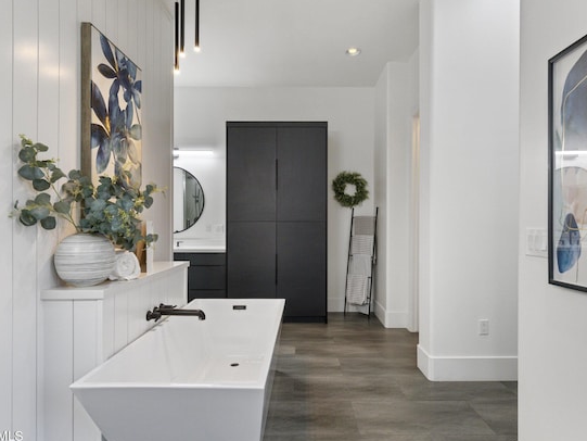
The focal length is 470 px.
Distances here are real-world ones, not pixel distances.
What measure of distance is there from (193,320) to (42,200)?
1.46 meters

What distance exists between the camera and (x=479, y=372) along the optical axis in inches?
132

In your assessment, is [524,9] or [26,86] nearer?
[26,86]

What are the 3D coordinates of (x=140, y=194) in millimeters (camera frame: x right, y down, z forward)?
(-801, -133, 2458)

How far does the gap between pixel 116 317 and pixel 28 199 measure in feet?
1.98

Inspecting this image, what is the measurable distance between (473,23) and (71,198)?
2.92 metres

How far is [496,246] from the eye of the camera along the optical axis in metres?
3.38

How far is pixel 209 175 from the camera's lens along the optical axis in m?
5.98

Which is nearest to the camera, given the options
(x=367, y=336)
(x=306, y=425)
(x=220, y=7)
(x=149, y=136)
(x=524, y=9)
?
(x=524, y=9)

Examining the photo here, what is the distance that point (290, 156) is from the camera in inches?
209

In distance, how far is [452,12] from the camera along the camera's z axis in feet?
11.0

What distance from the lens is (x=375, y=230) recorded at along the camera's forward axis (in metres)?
5.74

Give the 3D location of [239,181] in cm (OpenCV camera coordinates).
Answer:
(-61, -43, 528)

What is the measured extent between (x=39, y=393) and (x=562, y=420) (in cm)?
198

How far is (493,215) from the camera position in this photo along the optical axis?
133 inches

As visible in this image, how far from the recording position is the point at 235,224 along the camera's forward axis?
5279mm

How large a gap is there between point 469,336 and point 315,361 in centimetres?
122

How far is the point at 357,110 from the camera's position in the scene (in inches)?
234

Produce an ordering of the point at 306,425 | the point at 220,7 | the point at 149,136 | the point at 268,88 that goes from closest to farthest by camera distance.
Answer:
1. the point at 306,425
2. the point at 149,136
3. the point at 220,7
4. the point at 268,88

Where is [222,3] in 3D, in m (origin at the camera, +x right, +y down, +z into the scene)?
(-0.55, -1.68, 3.67)

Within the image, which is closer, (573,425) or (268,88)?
(573,425)

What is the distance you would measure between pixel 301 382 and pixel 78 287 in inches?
73.8

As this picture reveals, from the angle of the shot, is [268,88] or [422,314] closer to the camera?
[422,314]
